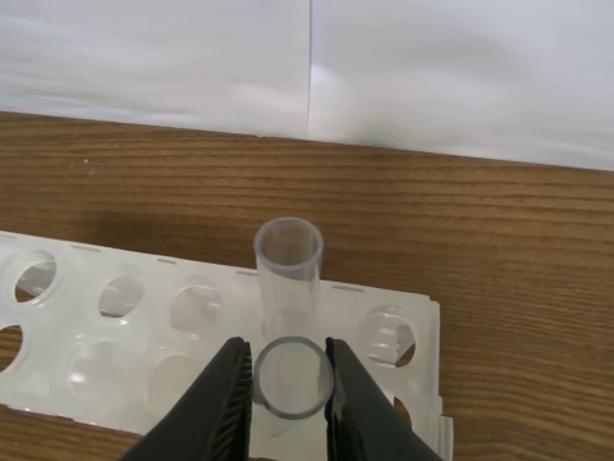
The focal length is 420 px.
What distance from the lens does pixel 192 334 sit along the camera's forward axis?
133mm

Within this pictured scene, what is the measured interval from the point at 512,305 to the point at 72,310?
0.217 m

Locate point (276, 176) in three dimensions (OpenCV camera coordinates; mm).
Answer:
(-20, -35, 270)

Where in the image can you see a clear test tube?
[291,382]

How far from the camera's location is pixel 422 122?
25.9 cm

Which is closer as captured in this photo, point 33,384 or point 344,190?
point 33,384

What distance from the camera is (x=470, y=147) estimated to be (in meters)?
0.273

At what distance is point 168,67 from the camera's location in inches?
9.73

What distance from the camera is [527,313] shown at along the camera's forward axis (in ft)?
0.770

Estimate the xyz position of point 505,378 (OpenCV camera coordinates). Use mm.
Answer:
(101, 75, 217)

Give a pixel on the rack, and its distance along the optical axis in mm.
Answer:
(70, 339), 130 mm

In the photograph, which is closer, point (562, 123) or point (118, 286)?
point (118, 286)

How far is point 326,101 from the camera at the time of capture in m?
0.255

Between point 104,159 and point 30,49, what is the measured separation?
77mm

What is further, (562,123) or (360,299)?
(562,123)

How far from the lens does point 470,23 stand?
0.673 ft

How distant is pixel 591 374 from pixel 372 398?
20.0 cm

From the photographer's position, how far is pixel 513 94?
9.19 inches

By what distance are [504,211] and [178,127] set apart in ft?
0.731
